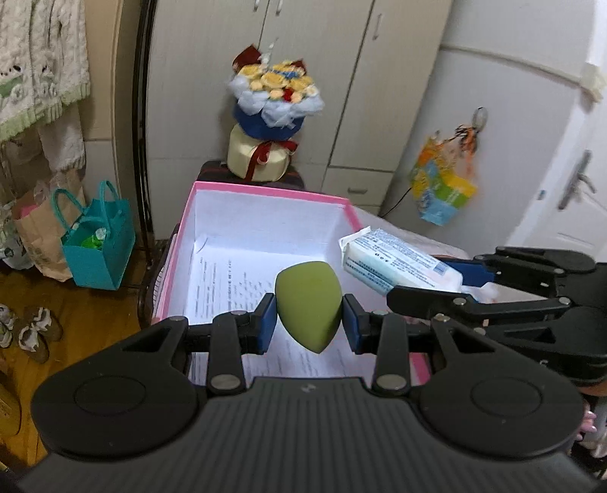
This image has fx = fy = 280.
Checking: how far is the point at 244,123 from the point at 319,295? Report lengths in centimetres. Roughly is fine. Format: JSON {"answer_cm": 68}
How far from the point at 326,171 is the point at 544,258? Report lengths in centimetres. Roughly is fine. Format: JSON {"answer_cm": 105}
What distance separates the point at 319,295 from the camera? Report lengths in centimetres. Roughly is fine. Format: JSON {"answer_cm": 14}
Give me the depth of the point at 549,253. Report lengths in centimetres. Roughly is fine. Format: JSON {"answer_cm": 16}
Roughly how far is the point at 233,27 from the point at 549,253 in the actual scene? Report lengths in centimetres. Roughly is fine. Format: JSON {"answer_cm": 95}
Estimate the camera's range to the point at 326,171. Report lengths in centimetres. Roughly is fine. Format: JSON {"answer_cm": 116}
